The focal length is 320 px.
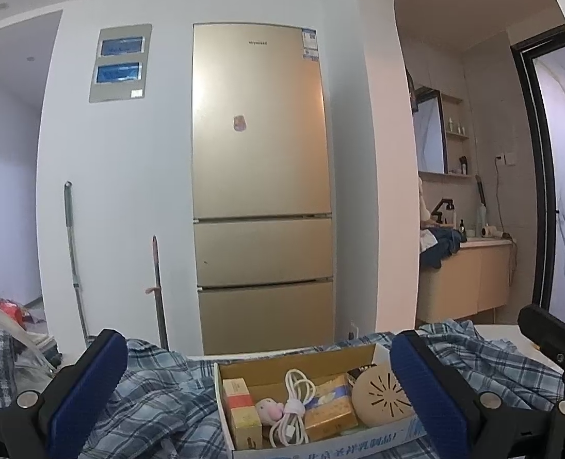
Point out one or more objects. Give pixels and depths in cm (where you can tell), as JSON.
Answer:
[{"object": "fridge", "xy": [262, 186], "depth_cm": 113.5}, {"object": "coiled white cable", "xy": [294, 408]}]

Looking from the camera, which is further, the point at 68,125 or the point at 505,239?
the point at 505,239

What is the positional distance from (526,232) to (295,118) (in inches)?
65.16

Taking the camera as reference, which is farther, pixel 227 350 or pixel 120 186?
pixel 120 186

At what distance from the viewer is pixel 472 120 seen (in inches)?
78.56

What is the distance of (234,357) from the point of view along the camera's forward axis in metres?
0.490

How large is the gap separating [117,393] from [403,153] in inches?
55.61

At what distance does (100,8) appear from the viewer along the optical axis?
1364 millimetres

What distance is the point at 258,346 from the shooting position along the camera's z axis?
3.754 ft

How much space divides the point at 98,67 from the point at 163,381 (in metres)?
1.751

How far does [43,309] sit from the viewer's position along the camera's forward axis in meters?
2.673

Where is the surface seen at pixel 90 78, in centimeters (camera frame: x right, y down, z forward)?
(-105.3, -86.4, 138.8)

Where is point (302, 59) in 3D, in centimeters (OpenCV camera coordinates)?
(9.2, -69.3, 116.2)

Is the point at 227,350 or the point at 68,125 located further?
the point at 68,125

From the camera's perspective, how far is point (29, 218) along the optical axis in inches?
108.09

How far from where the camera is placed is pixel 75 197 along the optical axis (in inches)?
55.21

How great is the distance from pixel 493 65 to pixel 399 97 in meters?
1.199

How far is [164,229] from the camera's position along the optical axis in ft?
5.020
